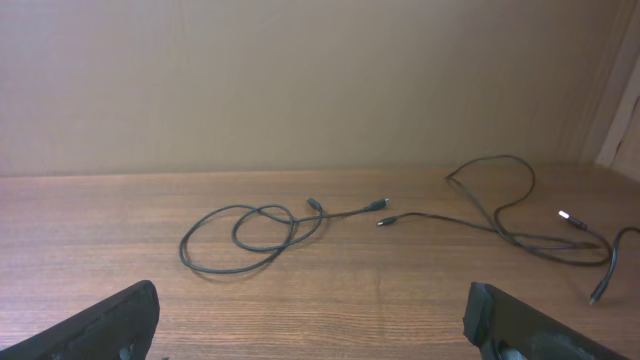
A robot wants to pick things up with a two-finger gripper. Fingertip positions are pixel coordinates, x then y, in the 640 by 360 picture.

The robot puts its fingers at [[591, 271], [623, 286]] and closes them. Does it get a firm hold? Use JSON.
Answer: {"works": true}

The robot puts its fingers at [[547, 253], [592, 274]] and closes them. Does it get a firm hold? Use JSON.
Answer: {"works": false, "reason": "misses"}

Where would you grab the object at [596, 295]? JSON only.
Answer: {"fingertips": [[592, 270], [624, 282]]}

